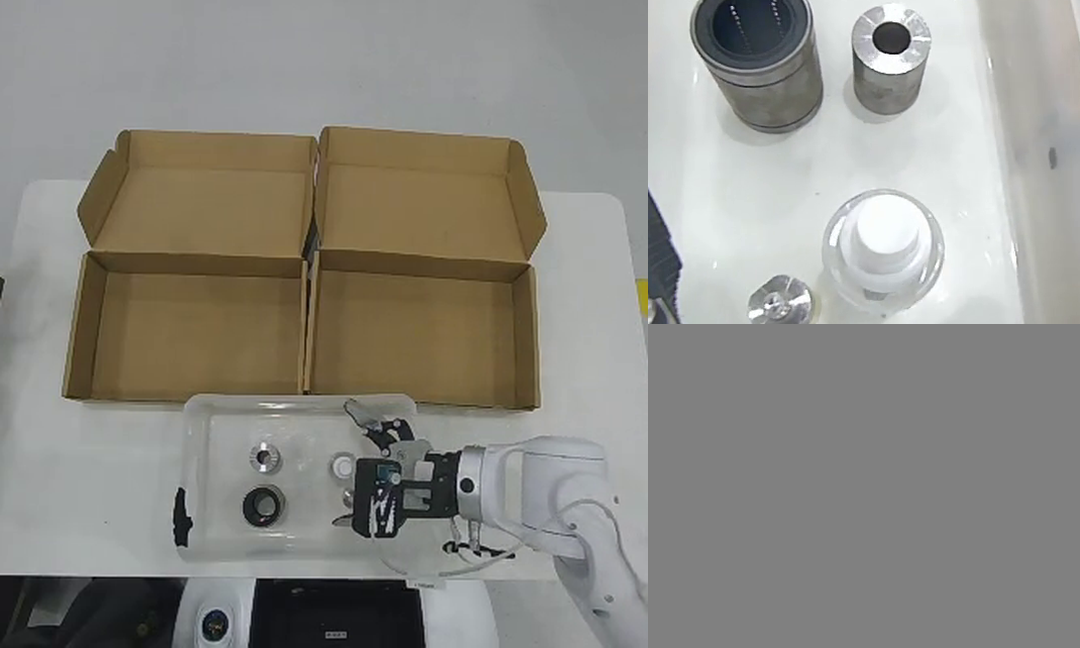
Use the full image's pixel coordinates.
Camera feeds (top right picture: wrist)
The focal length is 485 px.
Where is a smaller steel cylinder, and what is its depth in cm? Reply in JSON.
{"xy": [891, 58], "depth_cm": 23.0}
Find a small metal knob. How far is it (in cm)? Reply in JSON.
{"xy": [780, 307], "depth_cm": 19.0}
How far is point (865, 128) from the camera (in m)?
0.272
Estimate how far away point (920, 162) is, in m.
0.269
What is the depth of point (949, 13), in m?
0.301
